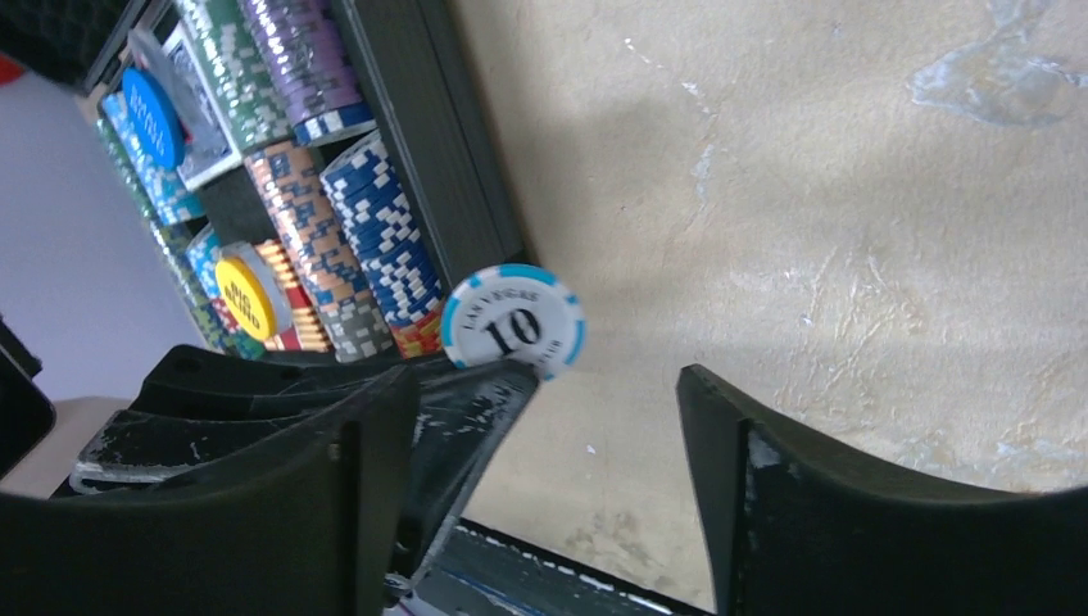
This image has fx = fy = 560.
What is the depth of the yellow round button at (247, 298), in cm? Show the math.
Real size ≈ 4.9 cm
Endpoints: (223, 258), (270, 336)
Apparent size = √((270 - 223)² + (336 - 258)²) = 91 px
Distance from the camera = focal length × real size / apparent size = 560 × 4.9 / 91 = 30.2 cm
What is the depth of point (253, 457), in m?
0.085
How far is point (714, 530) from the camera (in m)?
0.118
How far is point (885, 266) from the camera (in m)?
0.173
